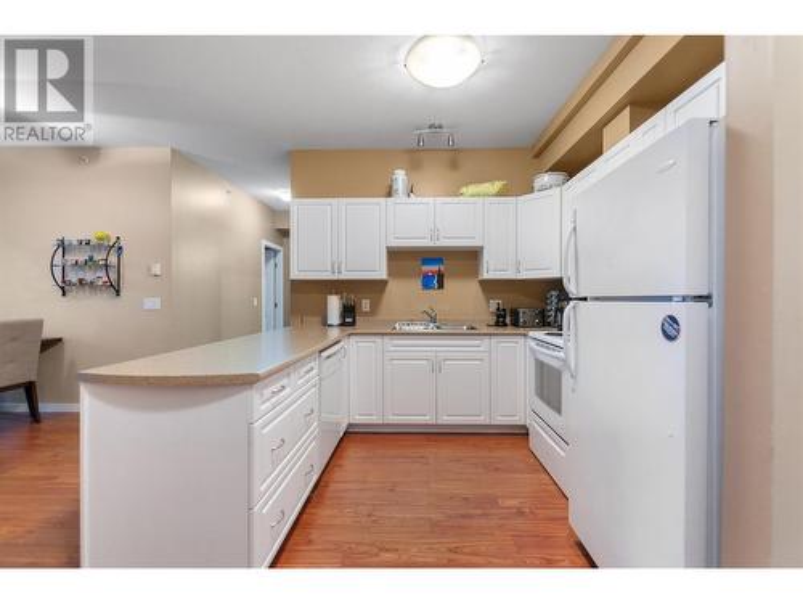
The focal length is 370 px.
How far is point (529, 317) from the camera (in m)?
3.61
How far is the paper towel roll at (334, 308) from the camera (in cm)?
362.9
